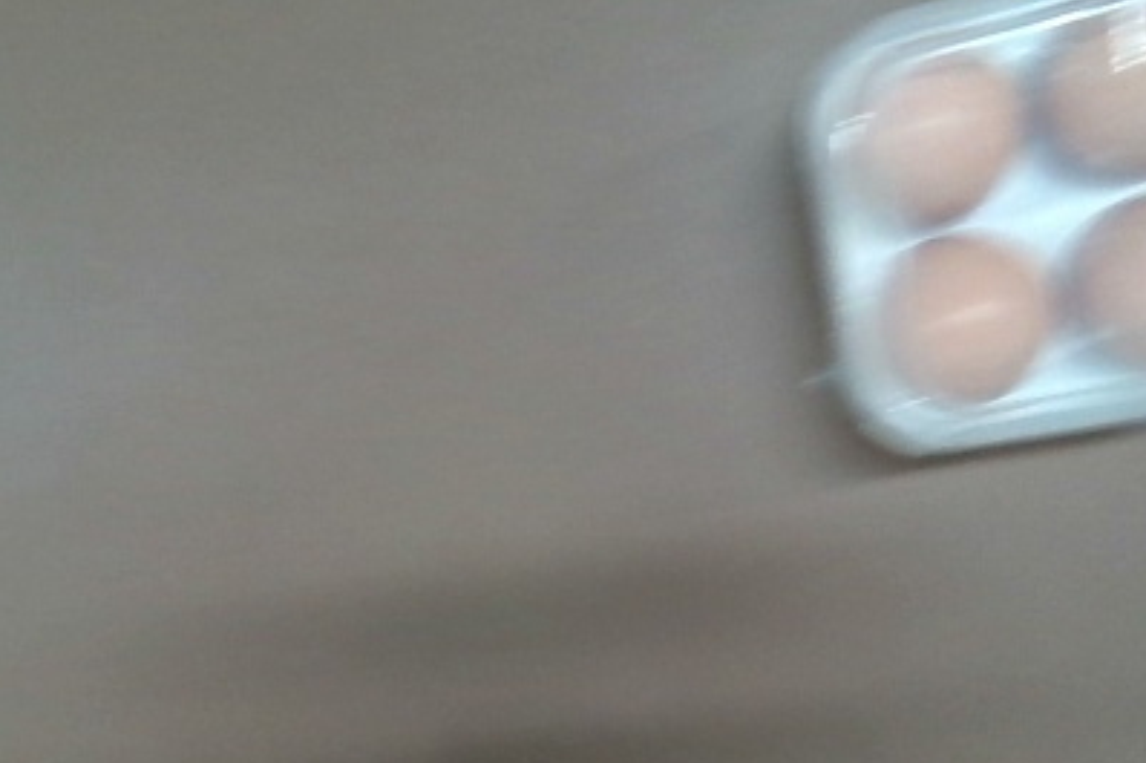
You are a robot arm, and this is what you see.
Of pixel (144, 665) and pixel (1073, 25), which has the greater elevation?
It's pixel (1073, 25).
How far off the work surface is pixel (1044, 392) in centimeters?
It's 4.4 cm up.
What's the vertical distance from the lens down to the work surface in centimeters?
It's 32.0 cm up.
